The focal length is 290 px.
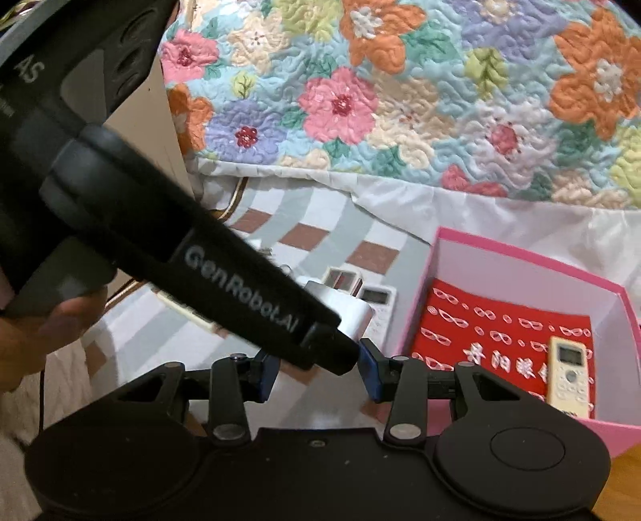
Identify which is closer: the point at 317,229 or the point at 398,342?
the point at 398,342

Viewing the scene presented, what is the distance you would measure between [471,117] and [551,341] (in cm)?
30.2

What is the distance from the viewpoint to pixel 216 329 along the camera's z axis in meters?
0.39

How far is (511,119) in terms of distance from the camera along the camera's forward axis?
0.27 metres

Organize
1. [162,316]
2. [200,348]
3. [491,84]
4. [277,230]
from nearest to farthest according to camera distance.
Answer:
[491,84] < [200,348] < [162,316] < [277,230]

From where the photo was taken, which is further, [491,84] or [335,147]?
[335,147]

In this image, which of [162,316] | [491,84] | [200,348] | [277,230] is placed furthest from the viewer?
[277,230]

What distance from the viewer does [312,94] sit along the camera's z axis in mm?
482

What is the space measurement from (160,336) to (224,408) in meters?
0.39

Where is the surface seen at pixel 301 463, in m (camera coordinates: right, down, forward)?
(-0.003, 0.036, 0.050)

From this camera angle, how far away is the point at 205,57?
459mm

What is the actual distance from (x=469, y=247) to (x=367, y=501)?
1.137 ft

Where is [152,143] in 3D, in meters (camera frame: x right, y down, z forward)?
(-0.302, -0.249, 0.450)

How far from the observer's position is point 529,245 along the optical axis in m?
0.38

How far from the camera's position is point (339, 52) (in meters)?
0.42

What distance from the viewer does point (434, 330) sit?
320mm

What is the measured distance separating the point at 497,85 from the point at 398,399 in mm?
377

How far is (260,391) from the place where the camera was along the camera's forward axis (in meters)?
0.10

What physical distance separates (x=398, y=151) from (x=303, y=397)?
0.39 metres

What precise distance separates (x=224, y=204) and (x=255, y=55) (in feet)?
1.14

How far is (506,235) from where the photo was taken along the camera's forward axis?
386 mm

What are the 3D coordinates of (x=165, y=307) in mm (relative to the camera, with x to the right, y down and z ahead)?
(-243, 48, 438)

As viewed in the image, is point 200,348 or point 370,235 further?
point 370,235
